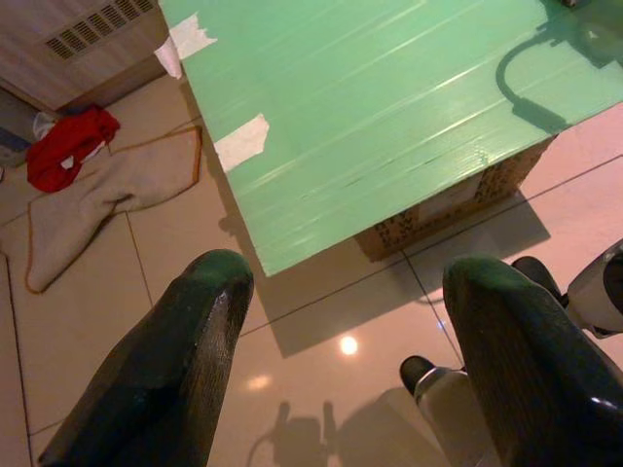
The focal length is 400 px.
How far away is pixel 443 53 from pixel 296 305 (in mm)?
586

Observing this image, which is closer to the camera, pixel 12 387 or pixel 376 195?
pixel 376 195

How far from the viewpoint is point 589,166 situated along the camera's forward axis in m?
0.737

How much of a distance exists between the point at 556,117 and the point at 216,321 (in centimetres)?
29.5

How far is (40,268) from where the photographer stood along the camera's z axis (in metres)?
0.939

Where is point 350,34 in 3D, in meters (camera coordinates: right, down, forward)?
(0.031, -0.173, 0.338)

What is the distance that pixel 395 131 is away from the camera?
1.003 feet

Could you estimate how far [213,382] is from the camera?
3.00 inches

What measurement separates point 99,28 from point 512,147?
901 mm

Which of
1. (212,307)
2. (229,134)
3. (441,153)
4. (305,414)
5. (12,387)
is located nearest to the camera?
(212,307)

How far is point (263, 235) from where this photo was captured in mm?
312

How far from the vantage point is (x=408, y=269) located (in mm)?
762

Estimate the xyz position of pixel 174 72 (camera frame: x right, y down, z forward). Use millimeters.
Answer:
(-144, -167, 403)

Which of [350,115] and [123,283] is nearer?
[350,115]

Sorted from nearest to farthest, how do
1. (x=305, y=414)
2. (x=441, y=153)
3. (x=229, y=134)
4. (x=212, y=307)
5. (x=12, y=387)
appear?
1. (x=212, y=307)
2. (x=441, y=153)
3. (x=229, y=134)
4. (x=305, y=414)
5. (x=12, y=387)

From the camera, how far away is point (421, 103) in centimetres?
30.6

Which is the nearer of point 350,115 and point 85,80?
point 350,115

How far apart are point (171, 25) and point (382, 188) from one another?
0.928ft

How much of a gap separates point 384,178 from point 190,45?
0.790 ft

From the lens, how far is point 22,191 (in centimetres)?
103.8

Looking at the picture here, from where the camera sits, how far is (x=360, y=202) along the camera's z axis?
11.76 inches

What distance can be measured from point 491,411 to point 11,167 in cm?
131.7

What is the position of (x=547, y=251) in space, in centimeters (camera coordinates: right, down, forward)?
(42.2, 2.9, 71.4)
